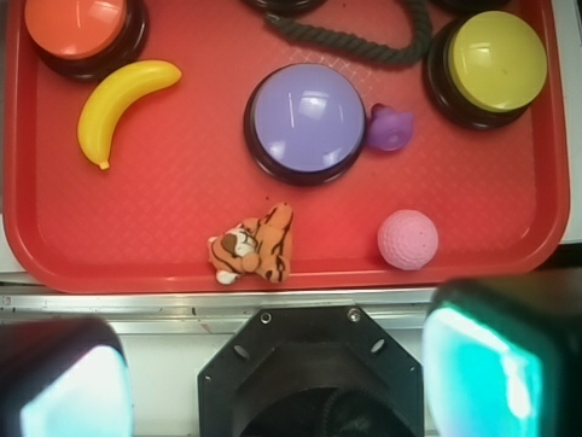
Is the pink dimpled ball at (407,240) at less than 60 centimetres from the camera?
Yes

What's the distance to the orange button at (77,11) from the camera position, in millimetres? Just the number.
257

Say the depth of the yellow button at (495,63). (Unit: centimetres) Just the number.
26.4

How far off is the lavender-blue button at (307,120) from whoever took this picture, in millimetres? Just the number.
265

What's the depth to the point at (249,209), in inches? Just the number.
11.8

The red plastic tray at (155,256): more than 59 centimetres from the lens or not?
No

